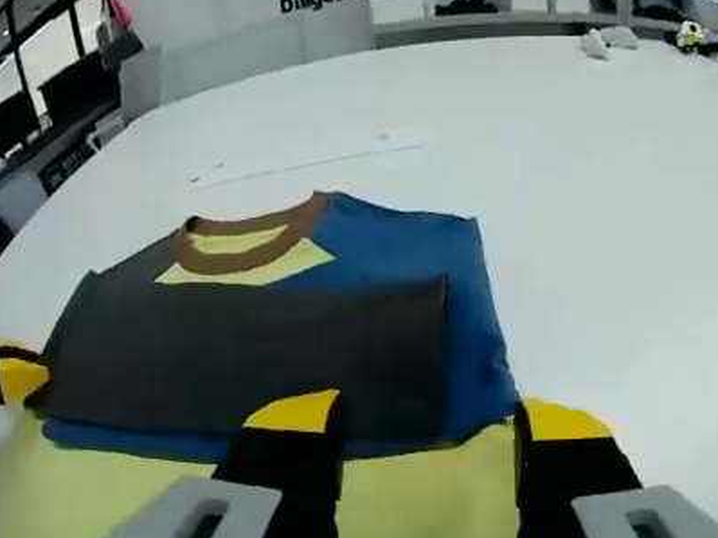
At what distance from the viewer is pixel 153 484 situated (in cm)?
15.0

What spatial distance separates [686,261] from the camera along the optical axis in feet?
0.568

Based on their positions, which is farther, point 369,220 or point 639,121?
point 639,121

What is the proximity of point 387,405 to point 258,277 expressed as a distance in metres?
0.133

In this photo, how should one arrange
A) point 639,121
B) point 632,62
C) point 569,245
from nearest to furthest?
point 569,245 → point 639,121 → point 632,62

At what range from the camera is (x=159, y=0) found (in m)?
1.753

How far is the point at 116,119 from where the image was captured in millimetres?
1844

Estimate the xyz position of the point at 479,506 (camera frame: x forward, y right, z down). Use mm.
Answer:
(120, 41, 93)

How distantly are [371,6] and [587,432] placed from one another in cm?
198.9

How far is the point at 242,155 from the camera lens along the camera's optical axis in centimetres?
43.7

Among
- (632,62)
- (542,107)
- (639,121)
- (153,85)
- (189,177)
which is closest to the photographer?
(639,121)

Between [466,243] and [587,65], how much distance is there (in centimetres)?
55.1

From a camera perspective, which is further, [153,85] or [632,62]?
[153,85]

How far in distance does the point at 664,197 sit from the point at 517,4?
205.0 cm

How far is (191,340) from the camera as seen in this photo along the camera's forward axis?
21.2 cm

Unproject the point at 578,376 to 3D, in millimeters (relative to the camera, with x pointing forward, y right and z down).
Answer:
(150, 99, 53)

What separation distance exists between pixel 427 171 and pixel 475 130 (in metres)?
0.097

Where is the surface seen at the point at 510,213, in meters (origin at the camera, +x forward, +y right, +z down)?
(0.249, 0.105, -0.038)

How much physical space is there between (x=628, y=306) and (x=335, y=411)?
0.165 meters

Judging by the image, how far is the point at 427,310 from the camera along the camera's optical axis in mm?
187

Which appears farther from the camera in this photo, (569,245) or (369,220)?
(369,220)

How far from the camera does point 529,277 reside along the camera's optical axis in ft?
0.663

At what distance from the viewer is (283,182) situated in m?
0.357
